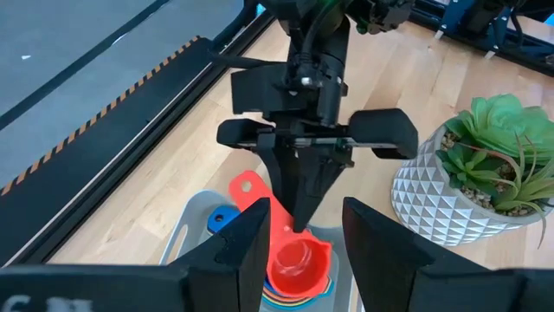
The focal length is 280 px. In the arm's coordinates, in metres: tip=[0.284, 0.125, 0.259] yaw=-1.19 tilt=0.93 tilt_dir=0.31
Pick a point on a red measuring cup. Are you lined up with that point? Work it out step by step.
Red measuring cup: pixel (299, 263)
Where the gripper would land if lowered straight down: (271, 286)
Offset right in the image ~ 0.027 m
Offset up in the image ~ 0.022 m
Image right, in the arm's axes = (cos(yaw), sin(yaw)) = (cos(-1.19), sin(-1.19)) = (0.372, -0.928)
Image up, in the arm's axes = (-sin(yaw), cos(yaw)) = (0.928, 0.372)
Move = offset right * image right + offset up * image up = 0.027 * (0.372, -0.928) + 0.022 * (0.928, 0.372) = (0.030, -0.017) m
Goal = tip + move = (0.284, 0.125) + (0.030, -0.017) = (0.314, 0.108) m
Length of the move = sqrt(0.030**2 + (-0.017)**2) = 0.034 m
Lined up (within 0.02 m)? 0.034 >= 0.02, so no
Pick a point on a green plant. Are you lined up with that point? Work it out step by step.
Green plant: pixel (470, 168)
Where the gripper would land if lowered straight down: (271, 286)
Offset right in the image ~ 0.192 m
Offset up in the image ~ 0.100 m
Image right, in the arm's axes = (cos(yaw), sin(yaw)) = (cos(-1.19), sin(-1.19)) = (0.372, -0.928)
Image up, in the arm's axes = (-sin(yaw), cos(yaw)) = (0.928, 0.372)
Move = offset right * image right + offset up * image up = 0.192 * (0.372, -0.928) + 0.100 * (0.928, 0.372) = (0.164, -0.141) m
Goal = tip + move = (0.284, 0.125) + (0.164, -0.141) = (0.448, -0.016) m
Length of the move = sqrt(0.164**2 + (-0.141)**2) = 0.216 m
Lined up (within 0.02 m)? 0.216 >= 0.02, so no
